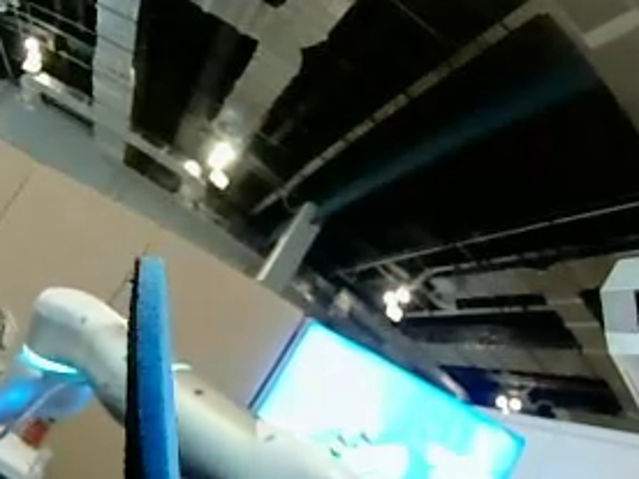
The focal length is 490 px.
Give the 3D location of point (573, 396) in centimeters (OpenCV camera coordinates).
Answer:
(446.6, 227.3, 724.7)

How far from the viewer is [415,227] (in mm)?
6882

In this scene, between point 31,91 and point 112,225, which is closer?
point 112,225

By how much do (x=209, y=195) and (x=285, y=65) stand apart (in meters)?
3.612

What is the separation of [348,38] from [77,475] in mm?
4695

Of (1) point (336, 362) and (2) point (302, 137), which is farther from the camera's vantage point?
(2) point (302, 137)

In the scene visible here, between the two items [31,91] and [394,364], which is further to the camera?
[31,91]

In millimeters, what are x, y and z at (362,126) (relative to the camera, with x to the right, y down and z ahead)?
(565, -1370, 5847)

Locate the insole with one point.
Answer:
[151, 406]

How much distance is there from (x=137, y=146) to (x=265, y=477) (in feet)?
25.806

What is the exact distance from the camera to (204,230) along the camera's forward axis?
8.136 metres

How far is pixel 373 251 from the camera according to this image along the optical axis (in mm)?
7584

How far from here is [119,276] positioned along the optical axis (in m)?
2.140

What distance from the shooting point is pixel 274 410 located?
192.9 centimetres

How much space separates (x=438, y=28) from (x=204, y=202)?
507.2cm

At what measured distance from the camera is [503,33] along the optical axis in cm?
403.0

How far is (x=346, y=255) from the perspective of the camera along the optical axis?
25.903 ft

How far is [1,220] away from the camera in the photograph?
2.070 metres
